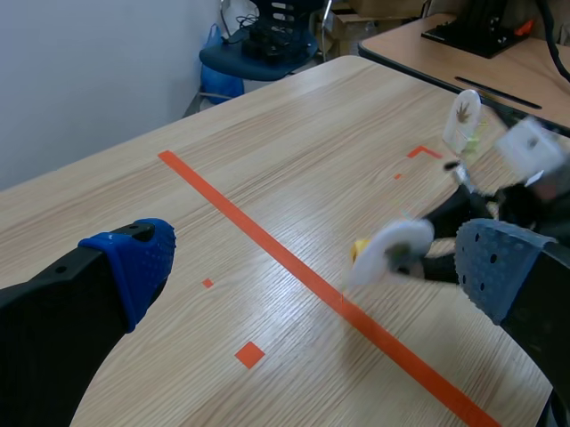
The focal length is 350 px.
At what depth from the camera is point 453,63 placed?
0.797 m

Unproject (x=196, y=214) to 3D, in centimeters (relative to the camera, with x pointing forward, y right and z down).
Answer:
(43.4, -11.3, -0.7)

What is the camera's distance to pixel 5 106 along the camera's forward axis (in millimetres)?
791

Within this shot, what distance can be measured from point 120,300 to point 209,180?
0.401 meters

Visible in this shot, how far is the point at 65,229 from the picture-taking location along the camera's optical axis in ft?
1.340

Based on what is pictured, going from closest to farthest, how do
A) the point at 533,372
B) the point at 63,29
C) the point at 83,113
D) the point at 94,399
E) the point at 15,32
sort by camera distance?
the point at 94,399 → the point at 533,372 → the point at 15,32 → the point at 63,29 → the point at 83,113

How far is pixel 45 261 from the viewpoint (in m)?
0.375

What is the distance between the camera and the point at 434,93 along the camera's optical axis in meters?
0.689

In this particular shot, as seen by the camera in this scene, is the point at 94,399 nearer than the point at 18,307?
No

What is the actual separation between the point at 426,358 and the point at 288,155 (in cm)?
33.2

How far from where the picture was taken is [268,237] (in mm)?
413

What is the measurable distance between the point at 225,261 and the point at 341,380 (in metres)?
0.171

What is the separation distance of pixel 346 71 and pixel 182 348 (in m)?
0.644

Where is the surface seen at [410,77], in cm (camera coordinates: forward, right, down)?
(73.2, 25.7, -30.2)

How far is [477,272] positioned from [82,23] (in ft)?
4.024

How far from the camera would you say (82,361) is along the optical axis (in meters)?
0.078

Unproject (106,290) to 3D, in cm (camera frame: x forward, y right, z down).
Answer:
(8.7, -4.5, 1.7)

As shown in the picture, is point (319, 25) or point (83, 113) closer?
point (83, 113)

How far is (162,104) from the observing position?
5.053ft

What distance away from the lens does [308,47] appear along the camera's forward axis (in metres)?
1.619

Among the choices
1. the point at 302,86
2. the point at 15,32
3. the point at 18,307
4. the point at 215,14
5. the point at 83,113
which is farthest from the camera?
the point at 215,14

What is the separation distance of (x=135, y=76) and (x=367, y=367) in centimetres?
134.7
